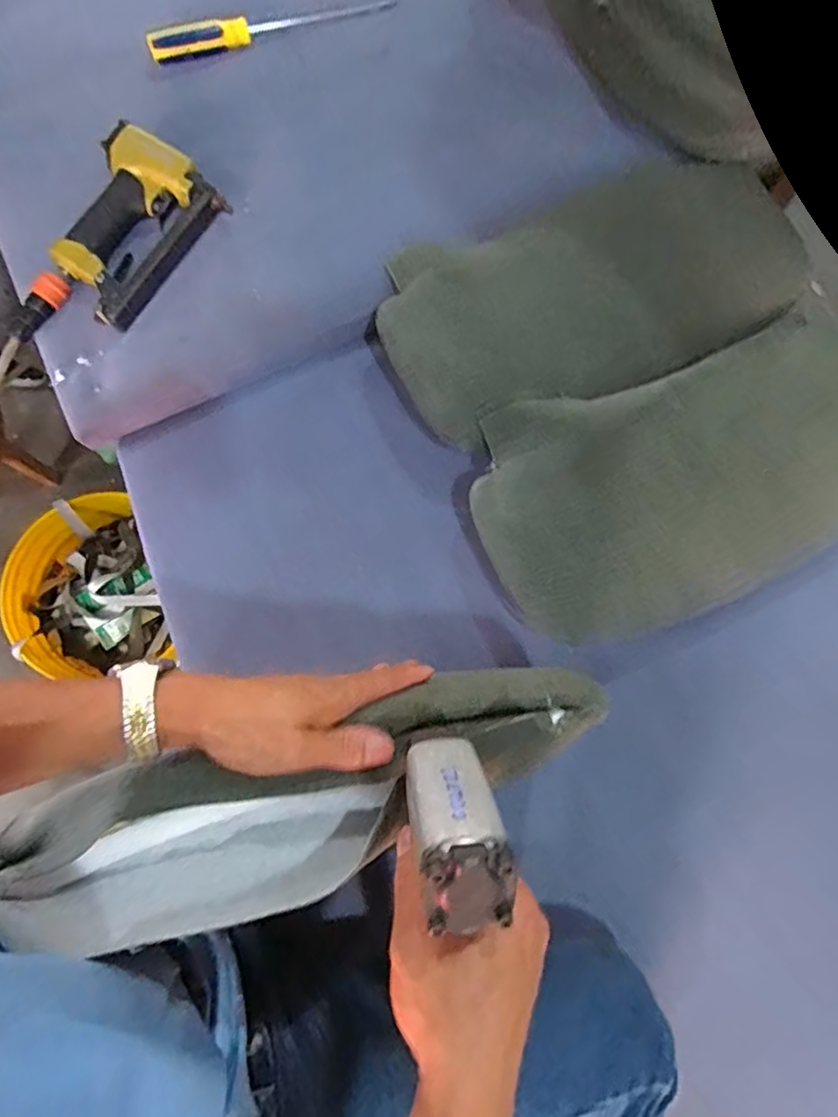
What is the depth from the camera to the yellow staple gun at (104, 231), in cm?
59.7
